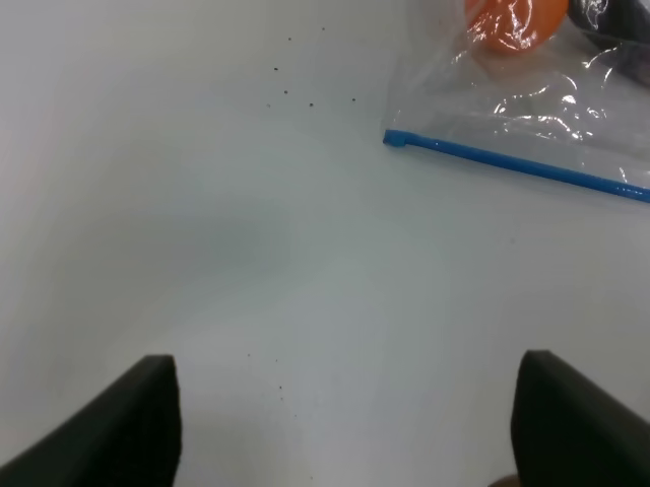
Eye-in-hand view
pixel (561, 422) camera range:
0.097 metres
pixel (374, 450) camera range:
0.380 metres
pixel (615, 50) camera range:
0.482 metres
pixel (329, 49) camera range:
0.479 metres
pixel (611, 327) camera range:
0.416 metres
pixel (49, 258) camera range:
0.408 metres
